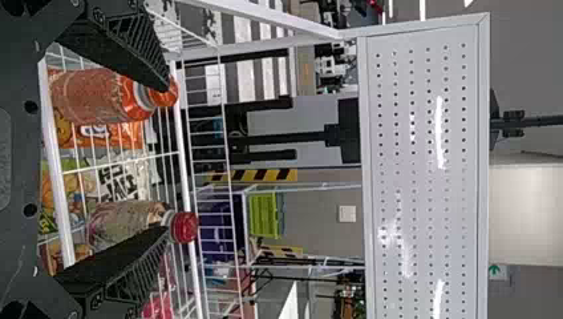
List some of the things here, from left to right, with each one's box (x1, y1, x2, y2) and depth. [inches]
- orange bottle: [49, 68, 178, 125], 11.7 in
- orange snack bag: [49, 69, 143, 149], 21.2 in
- clear bottle with red cap: [88, 201, 198, 253], 12.7 in
- lime green crate: [248, 193, 282, 239], 77.7 in
- white perforated metal panel: [360, 25, 489, 319], 17.7 in
- green exit sign: [489, 263, 509, 280], 106.5 in

